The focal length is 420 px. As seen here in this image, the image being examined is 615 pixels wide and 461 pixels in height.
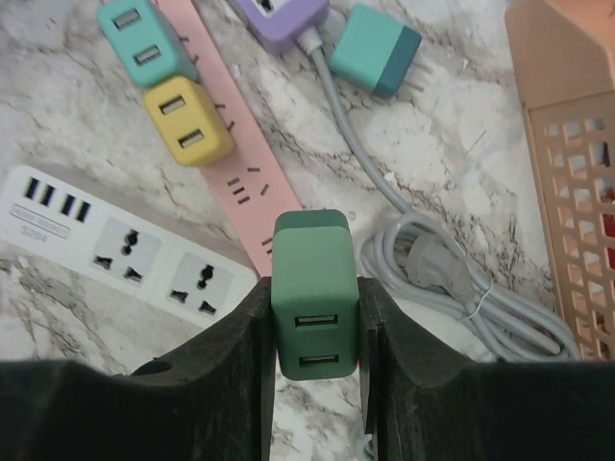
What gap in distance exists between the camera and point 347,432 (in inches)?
12.39

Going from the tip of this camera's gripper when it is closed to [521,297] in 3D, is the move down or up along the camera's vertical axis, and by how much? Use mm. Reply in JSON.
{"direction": "down", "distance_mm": 27}

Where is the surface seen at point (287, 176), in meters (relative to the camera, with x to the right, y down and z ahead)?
(-0.013, -0.037, 0.284)

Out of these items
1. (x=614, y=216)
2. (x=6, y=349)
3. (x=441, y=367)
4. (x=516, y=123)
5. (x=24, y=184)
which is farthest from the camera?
(x=6, y=349)

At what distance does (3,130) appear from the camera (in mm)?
280

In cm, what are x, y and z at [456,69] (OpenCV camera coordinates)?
(10.1, -10.8, 27.3)

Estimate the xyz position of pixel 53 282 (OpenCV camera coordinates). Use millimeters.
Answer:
(-173, 36, 296)

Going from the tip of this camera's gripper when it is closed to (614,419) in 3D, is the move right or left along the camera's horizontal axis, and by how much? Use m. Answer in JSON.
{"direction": "right", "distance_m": 0.018}

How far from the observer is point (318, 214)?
0.148m

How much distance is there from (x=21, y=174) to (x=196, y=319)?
132 mm

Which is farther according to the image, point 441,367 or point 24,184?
point 24,184

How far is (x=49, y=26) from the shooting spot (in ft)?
0.885

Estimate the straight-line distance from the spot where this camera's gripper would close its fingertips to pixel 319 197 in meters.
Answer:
0.144

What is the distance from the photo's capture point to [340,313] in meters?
0.124

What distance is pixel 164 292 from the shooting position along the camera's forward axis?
26.6cm

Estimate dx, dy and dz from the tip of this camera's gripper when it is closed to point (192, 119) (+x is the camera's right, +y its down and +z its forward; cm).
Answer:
(-6.0, -7.3, 5.8)

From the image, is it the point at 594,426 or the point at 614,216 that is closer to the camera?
the point at 594,426

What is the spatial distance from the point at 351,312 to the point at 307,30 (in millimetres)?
194

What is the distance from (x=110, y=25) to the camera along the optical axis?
0.200 meters

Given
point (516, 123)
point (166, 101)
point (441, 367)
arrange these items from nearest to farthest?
point (441, 367) → point (166, 101) → point (516, 123)

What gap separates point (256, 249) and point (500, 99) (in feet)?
0.634

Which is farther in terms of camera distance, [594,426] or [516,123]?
[516,123]

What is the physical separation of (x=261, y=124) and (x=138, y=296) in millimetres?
134

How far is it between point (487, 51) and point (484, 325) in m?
0.187

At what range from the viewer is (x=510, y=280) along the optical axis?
296 mm

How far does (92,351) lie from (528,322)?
30.8 cm

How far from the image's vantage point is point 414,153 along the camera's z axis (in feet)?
0.923
